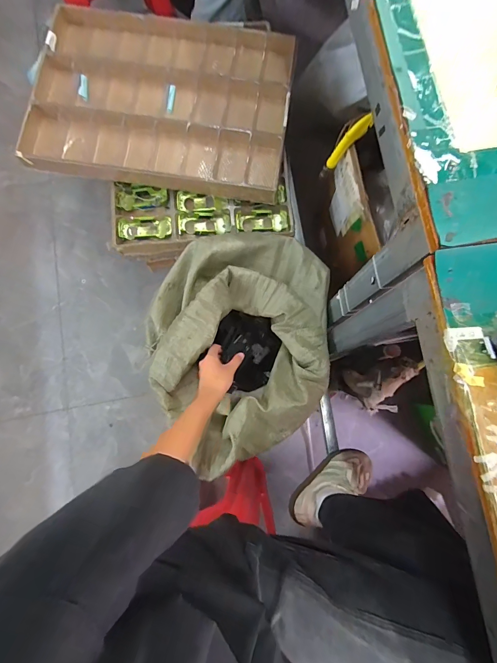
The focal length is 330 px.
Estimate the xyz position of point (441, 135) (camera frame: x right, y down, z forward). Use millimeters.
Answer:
(188, -190, 316)

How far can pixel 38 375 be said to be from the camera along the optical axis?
3.419ft

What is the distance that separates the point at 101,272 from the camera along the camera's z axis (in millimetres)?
1110

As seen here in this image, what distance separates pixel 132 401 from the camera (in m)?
1.03

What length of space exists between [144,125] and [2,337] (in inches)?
31.95

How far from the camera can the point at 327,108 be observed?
3.378 ft

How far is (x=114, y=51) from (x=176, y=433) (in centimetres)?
103.2

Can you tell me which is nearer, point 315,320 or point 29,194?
point 315,320

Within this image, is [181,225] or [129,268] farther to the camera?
[129,268]

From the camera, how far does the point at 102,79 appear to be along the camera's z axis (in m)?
0.87

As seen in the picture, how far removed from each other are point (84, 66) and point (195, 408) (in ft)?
3.17

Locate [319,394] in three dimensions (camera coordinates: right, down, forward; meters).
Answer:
(0.139, 0.125, 0.650)

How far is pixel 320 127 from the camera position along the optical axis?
3.489 ft

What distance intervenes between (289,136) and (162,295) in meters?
0.80

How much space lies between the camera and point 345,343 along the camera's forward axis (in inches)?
23.73

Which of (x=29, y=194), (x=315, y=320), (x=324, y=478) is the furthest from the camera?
(x=29, y=194)

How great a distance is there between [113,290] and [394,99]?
0.98 meters

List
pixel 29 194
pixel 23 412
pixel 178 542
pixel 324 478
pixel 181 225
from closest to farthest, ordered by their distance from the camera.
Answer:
pixel 178 542, pixel 324 478, pixel 181 225, pixel 23 412, pixel 29 194

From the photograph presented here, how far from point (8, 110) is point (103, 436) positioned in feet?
4.06

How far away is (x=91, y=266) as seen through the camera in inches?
44.55

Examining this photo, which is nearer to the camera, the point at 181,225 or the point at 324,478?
the point at 324,478

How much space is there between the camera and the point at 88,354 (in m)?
1.06

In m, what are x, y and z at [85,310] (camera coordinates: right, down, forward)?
(-0.538, -0.068, 1.093)
